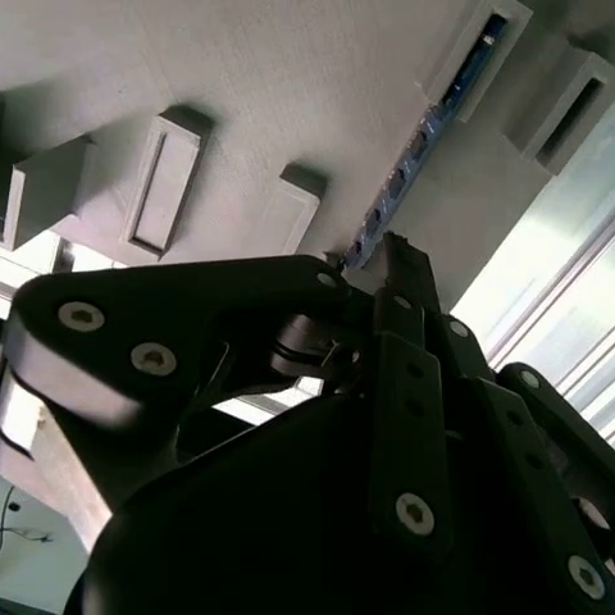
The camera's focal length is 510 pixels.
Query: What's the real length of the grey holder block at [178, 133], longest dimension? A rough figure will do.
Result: approximately 0.06 m
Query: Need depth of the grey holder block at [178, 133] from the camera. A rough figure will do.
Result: approximately 0.18 m
